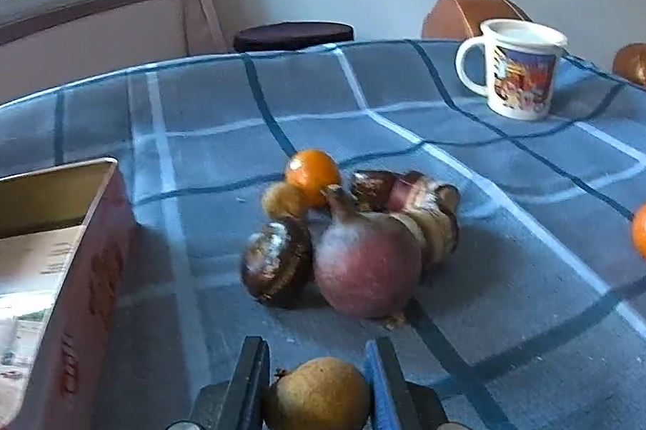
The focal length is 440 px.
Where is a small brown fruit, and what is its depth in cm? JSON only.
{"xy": [317, 406], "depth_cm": 9.5}
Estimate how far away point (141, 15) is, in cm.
181.7
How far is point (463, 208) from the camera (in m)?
0.278
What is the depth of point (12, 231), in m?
0.277
